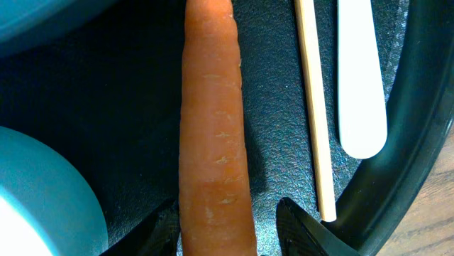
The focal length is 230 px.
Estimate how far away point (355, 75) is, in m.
0.099
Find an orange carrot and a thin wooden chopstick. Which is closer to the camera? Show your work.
Orange carrot: pixel (218, 234), depth ~ 7.2 cm
Thin wooden chopstick: pixel (325, 202), depth ~ 10.8 cm
Compare the depths: 7.2 < 10.8
Closer: orange carrot
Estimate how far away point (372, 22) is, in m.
0.097
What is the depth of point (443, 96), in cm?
9.7
